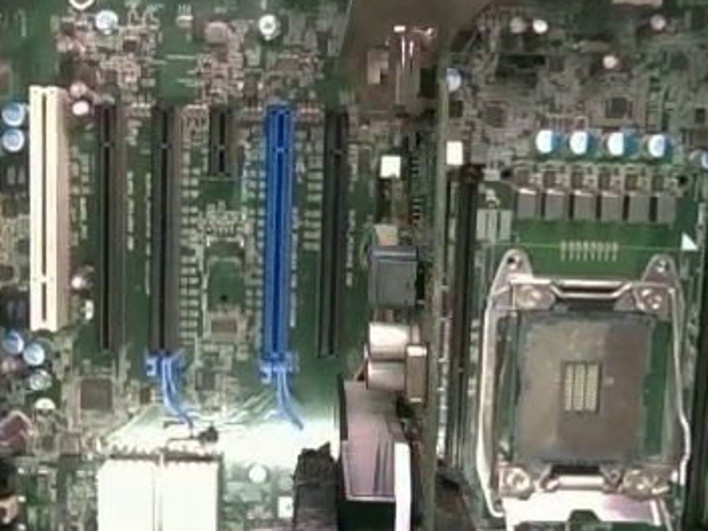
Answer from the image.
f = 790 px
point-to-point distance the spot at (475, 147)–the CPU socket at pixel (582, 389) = 10.3 centimeters
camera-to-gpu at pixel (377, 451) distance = 13.7 centimeters
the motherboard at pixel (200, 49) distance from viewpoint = 28.2 centimeters
